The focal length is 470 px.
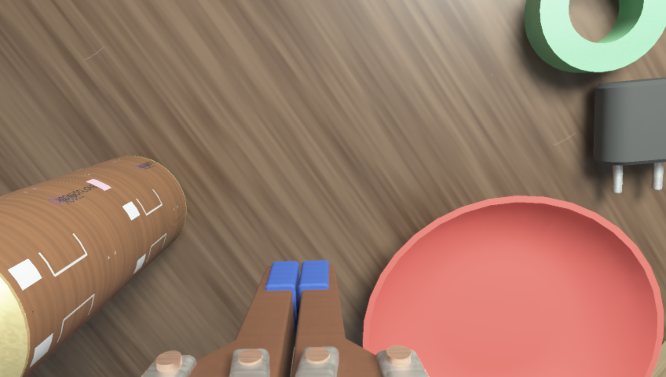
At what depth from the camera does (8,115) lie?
0.793 ft

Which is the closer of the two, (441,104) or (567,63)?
(567,63)

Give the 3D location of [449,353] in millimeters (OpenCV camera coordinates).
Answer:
(64, 90, 260)

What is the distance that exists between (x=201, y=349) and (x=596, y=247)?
0.216 metres

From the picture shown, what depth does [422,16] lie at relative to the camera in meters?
0.226

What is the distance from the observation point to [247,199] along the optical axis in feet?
0.814

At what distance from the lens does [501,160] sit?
0.788 feet

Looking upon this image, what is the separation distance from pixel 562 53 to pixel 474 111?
0.046 meters

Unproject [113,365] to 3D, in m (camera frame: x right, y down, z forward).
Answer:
(-0.126, 0.102, 0.272)

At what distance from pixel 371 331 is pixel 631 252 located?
0.128 meters

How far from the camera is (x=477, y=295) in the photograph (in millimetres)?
252

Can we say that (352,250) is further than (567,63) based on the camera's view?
Yes

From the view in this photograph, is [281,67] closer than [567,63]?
No

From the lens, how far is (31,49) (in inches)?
9.22

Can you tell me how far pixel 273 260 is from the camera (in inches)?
10.05

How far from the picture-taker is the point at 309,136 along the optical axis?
24.0cm

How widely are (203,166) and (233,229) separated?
1.46 inches
